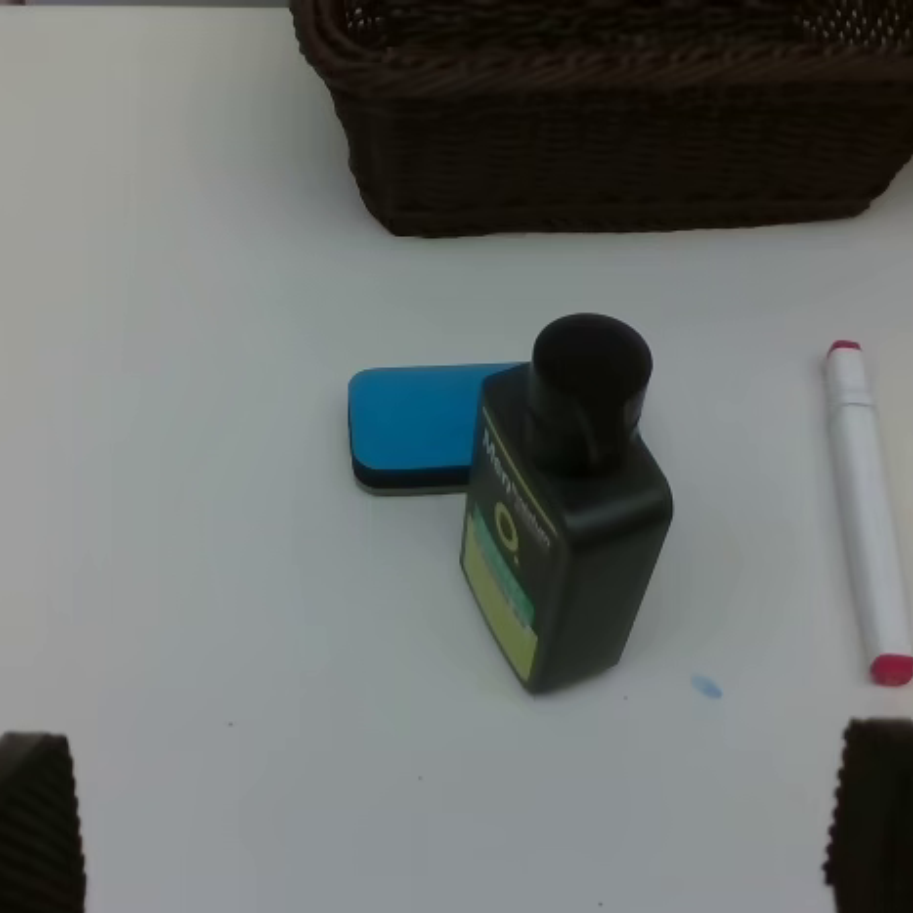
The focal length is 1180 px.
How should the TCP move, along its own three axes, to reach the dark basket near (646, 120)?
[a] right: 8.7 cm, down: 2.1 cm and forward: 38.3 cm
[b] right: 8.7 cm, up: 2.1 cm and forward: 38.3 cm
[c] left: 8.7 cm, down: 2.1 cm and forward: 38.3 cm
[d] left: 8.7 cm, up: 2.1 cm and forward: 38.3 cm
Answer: b
